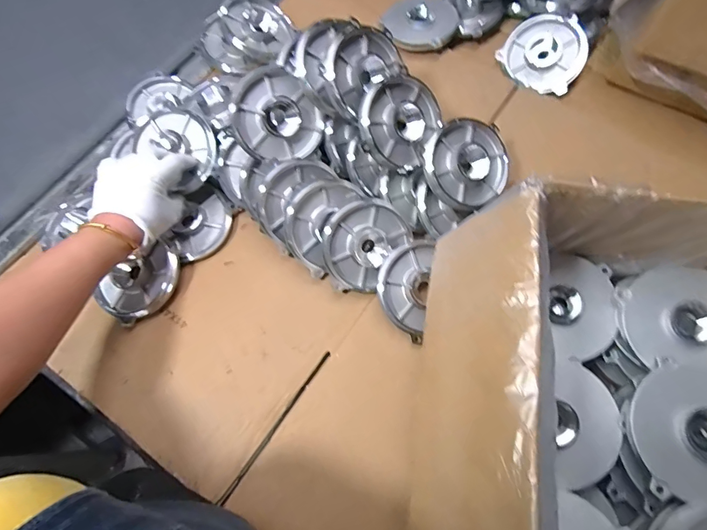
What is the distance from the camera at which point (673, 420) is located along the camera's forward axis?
364mm

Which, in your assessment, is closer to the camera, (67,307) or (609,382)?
(67,307)

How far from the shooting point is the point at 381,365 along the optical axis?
493 millimetres

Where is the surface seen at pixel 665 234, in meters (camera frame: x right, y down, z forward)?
(0.273, -0.027, 0.372)

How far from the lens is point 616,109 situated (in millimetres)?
685

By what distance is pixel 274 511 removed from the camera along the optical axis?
455 mm

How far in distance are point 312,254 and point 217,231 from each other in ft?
0.455

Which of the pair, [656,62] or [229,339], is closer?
[229,339]

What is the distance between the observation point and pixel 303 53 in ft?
1.638

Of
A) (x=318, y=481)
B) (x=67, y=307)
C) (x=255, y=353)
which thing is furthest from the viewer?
(x=255, y=353)

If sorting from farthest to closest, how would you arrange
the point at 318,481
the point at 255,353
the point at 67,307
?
the point at 255,353 > the point at 318,481 > the point at 67,307

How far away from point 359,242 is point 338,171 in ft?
0.368

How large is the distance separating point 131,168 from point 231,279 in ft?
0.567

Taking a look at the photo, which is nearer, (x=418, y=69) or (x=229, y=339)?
(x=229, y=339)

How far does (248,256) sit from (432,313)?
26.8 cm

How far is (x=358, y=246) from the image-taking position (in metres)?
0.519

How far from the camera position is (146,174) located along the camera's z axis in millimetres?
484

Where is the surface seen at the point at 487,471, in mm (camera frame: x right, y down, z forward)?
(90, 138, 284)

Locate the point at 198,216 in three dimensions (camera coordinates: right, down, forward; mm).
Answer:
(-208, -65, 570)

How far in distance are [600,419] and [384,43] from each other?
464 millimetres

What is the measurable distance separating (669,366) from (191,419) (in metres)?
0.490

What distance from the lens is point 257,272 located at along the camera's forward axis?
0.551m

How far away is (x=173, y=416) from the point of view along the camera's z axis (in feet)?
1.609
